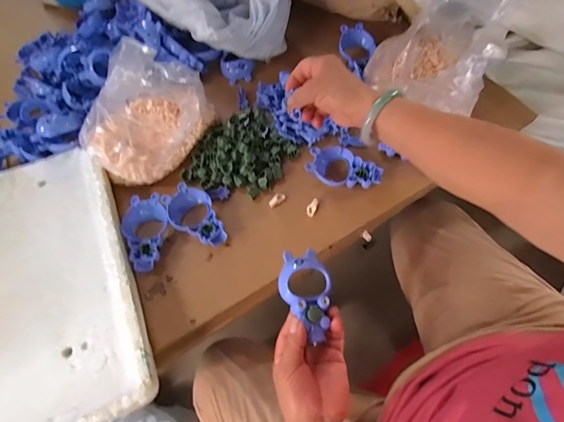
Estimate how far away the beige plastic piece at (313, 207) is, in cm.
49.5
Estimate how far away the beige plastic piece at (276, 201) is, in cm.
50.4
